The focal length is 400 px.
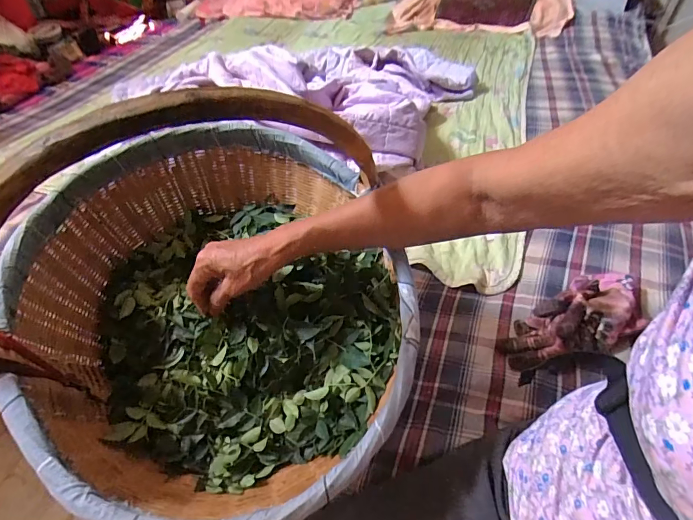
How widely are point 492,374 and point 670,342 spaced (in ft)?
1.028

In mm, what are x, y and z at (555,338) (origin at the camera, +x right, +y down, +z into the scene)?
(278, 105, 550)

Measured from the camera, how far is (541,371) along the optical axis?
0.540 metres

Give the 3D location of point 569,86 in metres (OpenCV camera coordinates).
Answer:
(0.618, -0.482, 1.139)

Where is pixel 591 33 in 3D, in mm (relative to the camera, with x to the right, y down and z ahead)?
(785, -729, 1320)

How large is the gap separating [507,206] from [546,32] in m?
1.359

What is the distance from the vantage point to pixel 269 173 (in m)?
0.619

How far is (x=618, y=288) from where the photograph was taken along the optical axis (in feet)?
1.949

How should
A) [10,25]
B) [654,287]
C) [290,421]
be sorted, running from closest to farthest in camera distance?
[290,421]
[654,287]
[10,25]

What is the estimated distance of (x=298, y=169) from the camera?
59.7 centimetres

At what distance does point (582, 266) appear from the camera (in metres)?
0.677

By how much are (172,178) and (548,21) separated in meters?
1.429

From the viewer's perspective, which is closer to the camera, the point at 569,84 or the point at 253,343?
the point at 253,343

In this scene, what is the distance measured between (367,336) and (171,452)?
0.840ft

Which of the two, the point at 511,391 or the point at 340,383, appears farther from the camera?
the point at 511,391

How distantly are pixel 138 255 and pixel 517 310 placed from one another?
0.575 m

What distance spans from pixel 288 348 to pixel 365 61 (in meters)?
0.897

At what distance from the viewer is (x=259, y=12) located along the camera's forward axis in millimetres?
1672

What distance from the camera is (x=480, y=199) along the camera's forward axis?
38.0 centimetres

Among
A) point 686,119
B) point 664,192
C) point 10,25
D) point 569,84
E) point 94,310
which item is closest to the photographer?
point 686,119

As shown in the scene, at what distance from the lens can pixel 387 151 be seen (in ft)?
2.583

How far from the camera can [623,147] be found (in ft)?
0.793
